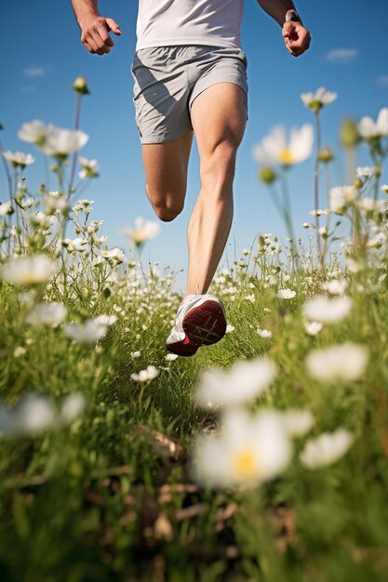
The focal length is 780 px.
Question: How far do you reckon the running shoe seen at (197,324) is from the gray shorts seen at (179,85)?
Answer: Roughly 0.83 m

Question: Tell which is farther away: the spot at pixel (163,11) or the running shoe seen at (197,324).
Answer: The spot at pixel (163,11)

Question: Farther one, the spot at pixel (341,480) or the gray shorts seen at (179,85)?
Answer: The gray shorts seen at (179,85)

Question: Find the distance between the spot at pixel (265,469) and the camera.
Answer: Roughly 1.26 m

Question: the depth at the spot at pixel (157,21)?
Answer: Roughly 2.59 m

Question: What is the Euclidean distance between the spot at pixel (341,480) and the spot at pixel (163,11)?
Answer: Roughly 1.77 m

